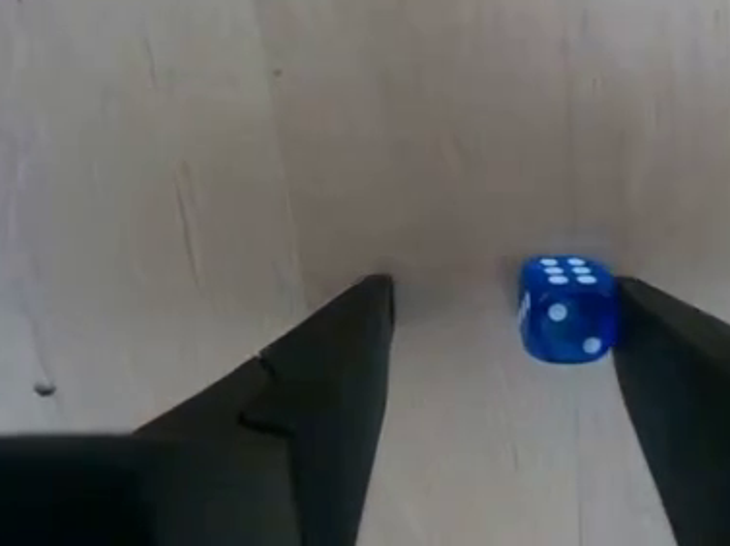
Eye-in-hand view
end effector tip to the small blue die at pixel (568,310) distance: 0.017 meters
